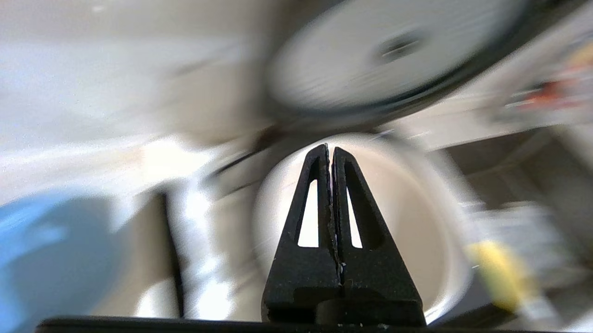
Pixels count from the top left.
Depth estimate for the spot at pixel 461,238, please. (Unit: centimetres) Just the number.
35.7
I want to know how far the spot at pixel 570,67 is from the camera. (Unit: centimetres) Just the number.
74.1
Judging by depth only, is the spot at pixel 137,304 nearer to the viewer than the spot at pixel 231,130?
Yes
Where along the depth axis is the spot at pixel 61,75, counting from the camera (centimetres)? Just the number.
34.8
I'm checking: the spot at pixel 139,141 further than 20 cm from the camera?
Yes
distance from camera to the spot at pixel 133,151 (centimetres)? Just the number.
47.8
